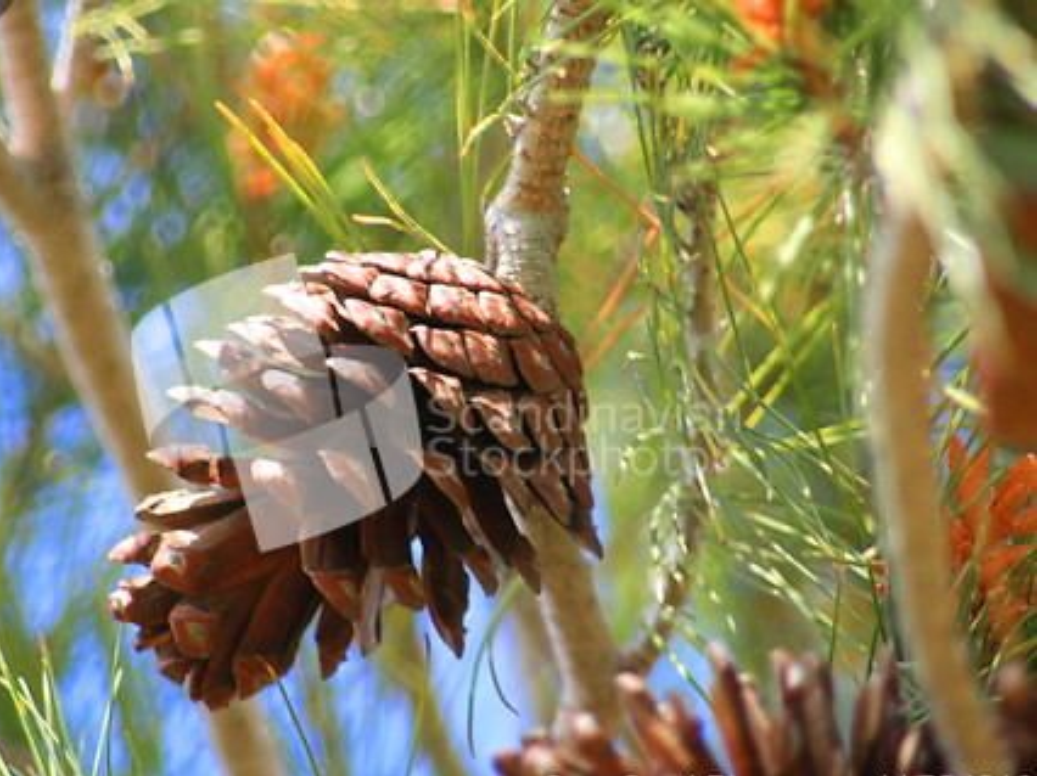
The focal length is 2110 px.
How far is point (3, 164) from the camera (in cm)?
40.5
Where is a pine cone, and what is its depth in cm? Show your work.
Position in the image: (368, 558)
Opposite edges: (139, 645), (544, 315)
Size in pixels = √((544 - 139)² + (645 - 315)²) = 522 px
Actual size ≈ 8.5 cm
Distance = focal length × actual size / size in pixels = 2110 × 8.5 / 522 = 34.4 cm
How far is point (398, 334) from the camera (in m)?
0.338
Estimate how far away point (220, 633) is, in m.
0.348
